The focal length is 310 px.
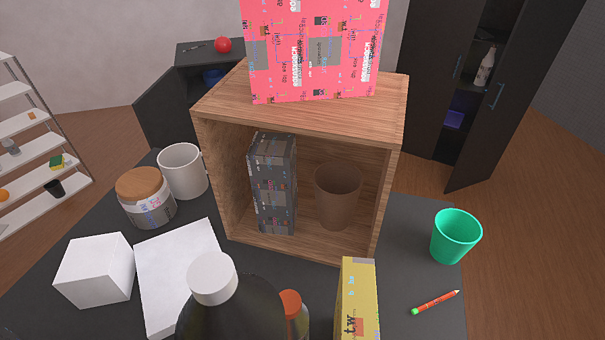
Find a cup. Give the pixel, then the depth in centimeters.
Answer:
(456, 230), 55.3 centimeters

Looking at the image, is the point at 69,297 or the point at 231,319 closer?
the point at 231,319

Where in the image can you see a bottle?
(295, 315)

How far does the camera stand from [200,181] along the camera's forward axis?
2.160 feet

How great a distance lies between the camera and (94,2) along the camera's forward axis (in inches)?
86.90

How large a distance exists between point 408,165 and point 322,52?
187.7 cm

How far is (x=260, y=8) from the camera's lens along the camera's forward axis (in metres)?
0.330

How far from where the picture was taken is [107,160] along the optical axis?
219.1 centimetres

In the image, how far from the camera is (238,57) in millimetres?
1365

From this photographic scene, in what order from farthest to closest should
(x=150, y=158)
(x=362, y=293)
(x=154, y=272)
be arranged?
(x=150, y=158) > (x=154, y=272) > (x=362, y=293)

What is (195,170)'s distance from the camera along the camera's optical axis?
632 mm

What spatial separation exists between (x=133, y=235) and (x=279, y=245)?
28.5cm

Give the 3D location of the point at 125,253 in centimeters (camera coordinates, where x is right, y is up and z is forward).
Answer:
(-29.1, -13.8, 51.1)

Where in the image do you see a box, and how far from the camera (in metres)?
[169, 273], 0.509 metres

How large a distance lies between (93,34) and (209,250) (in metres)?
2.555

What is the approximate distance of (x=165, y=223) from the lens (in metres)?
0.617

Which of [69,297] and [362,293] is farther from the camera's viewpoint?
[69,297]

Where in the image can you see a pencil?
(434, 301)

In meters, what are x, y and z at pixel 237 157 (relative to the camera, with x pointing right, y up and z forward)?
(-0.113, 0.022, 0.542)

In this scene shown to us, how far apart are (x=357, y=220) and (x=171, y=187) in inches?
15.19

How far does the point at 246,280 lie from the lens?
0.231 meters
